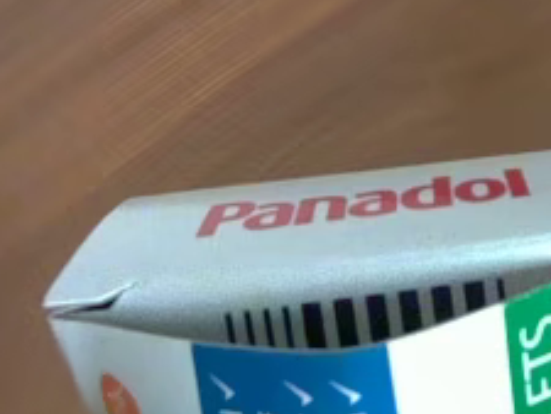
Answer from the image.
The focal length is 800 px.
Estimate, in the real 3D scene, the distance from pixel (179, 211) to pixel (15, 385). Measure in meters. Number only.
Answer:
0.304
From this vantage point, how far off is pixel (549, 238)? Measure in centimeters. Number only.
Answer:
5.9
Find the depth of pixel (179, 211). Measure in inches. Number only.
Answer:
2.9
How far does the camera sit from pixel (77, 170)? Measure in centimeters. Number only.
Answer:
34.7
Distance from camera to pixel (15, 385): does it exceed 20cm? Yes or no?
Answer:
yes
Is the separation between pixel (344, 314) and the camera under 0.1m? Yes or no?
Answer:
yes
